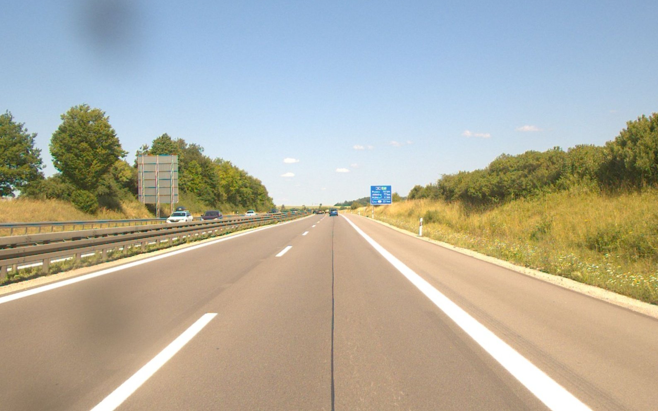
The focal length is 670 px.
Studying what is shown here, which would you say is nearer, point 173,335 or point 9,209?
point 173,335

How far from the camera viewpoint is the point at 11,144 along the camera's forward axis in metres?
60.7

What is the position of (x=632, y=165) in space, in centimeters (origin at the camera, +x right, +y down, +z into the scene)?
(1138, -144, 2463)

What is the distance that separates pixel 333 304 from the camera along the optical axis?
34.6 feet

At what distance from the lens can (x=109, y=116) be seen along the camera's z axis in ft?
219

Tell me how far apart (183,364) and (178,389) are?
0.82 m

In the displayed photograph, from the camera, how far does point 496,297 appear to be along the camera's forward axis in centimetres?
1159

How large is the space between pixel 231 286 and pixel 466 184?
3687cm

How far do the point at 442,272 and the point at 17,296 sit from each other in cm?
927

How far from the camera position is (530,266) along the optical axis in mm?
19105

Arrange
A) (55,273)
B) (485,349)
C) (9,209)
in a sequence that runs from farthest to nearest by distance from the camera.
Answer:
(9,209) > (55,273) > (485,349)

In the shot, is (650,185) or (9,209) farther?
(9,209)

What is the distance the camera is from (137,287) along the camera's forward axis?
1291cm

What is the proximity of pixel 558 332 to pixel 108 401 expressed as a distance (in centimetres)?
556

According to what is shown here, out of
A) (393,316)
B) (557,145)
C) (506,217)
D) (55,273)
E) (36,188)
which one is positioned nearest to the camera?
(393,316)

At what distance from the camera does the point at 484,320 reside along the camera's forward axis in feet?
30.2

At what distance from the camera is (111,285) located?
13252 millimetres

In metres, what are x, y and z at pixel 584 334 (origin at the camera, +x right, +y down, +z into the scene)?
(3.19, 1.54, 8.24)

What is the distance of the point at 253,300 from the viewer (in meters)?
11.2

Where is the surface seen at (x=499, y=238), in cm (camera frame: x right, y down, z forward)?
(696, 127, 2699)

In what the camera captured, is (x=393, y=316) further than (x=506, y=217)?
No

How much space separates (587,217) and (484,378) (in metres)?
19.7

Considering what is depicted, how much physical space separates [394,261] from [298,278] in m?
5.26
